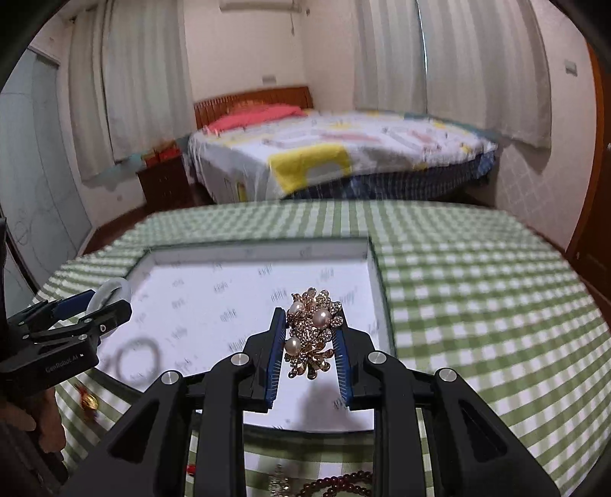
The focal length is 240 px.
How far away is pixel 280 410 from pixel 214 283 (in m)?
0.180

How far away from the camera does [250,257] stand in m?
0.299

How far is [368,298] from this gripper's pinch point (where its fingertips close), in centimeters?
12.1

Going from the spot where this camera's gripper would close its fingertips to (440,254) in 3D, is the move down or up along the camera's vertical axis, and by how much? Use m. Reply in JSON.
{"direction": "up", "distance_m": 0.039}

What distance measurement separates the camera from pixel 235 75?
190.0cm

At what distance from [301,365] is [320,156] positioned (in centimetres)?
52.4

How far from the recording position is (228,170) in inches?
30.38

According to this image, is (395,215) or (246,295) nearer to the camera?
(246,295)

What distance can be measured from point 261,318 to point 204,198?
2.058 m

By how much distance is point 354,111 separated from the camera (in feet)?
6.193

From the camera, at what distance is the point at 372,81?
1.521 m

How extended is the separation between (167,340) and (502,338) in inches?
13.75

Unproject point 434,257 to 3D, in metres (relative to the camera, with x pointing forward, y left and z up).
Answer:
(0.277, -0.165, -0.001)

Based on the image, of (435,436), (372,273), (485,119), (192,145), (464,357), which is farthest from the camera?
(192,145)

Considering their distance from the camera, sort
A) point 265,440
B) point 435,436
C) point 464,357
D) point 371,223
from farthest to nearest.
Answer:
point 371,223, point 464,357, point 265,440, point 435,436

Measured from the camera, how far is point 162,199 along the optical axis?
72.28 inches

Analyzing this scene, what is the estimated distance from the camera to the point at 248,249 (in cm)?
29.3

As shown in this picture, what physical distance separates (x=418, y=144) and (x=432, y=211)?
0.531 meters

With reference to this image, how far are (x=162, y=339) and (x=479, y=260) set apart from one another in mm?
405

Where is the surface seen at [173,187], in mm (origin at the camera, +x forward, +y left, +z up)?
(1847, 1255, 631)

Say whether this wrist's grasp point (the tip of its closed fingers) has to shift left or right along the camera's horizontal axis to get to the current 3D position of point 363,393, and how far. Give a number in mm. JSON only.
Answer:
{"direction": "right", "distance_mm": 17}

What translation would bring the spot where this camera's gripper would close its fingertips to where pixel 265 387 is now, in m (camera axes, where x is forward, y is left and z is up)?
(-0.060, 0.016, -0.007)

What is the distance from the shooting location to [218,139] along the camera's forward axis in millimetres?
1197

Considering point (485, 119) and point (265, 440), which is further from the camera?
point (485, 119)

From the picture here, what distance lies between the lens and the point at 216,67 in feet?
5.737

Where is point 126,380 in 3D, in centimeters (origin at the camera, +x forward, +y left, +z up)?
(16.3, 19.0, -12.9)
